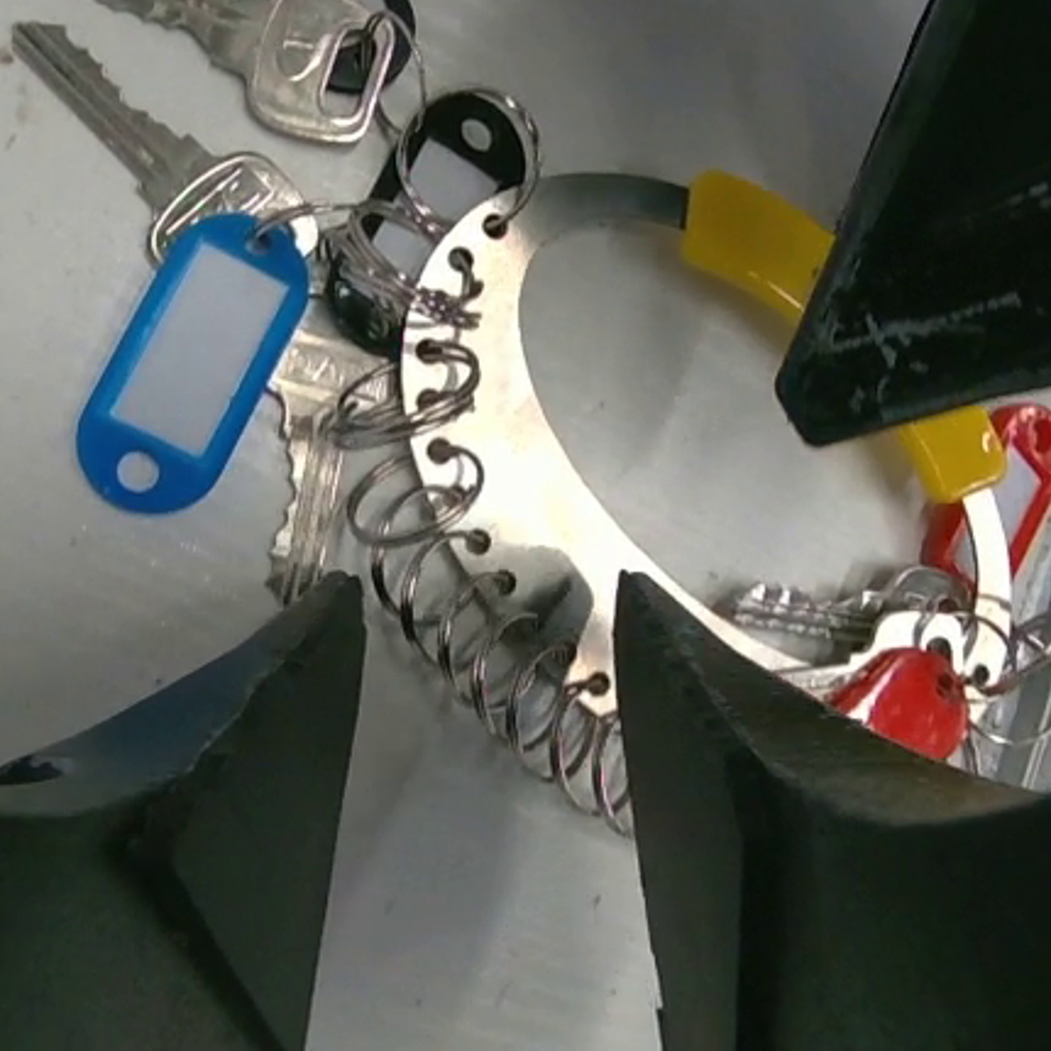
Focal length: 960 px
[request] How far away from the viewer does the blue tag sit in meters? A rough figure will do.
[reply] 0.15 metres
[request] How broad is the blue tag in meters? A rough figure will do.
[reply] 0.02 metres
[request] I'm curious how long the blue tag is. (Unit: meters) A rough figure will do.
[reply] 0.04 metres
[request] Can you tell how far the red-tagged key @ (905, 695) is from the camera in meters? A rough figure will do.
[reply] 0.18 metres
